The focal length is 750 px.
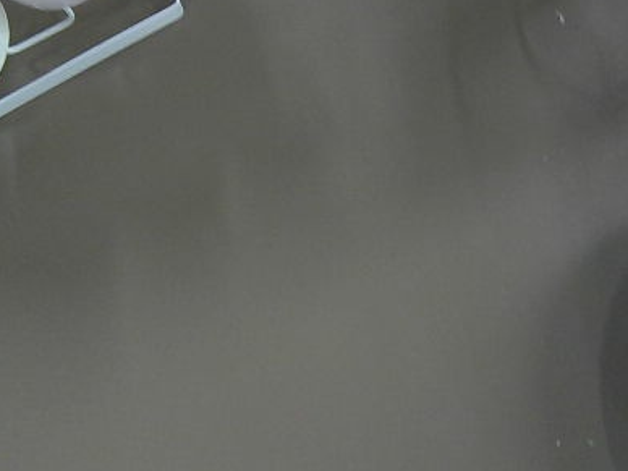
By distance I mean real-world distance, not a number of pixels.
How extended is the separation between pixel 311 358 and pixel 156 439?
91 millimetres

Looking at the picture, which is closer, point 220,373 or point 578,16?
point 220,373

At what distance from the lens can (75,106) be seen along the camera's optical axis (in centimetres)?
43.3

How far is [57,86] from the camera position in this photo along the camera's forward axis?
43.4 centimetres

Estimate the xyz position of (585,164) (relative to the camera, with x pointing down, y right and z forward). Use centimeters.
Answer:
(-4.1, 15.7, 42.9)

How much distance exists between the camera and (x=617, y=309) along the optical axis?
1.371 ft

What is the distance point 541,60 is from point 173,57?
216 mm

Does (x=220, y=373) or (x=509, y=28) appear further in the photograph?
(x=509, y=28)

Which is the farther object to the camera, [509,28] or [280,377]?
[509,28]

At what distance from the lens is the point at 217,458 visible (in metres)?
0.406

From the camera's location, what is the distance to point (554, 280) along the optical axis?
1.376 feet

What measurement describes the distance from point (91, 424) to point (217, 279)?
0.327ft

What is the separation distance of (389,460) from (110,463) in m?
0.146

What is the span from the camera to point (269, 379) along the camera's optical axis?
41.1 centimetres

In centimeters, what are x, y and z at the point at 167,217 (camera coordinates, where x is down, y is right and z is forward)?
(-1.0, -8.1, 42.4)

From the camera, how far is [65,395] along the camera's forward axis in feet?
1.347

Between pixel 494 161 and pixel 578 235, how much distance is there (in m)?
0.063

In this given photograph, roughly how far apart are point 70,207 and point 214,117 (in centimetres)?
9.4

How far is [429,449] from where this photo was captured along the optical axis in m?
0.406

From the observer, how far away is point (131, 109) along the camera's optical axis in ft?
1.419

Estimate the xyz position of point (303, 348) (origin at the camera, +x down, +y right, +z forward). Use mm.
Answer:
(61, -6, 414)
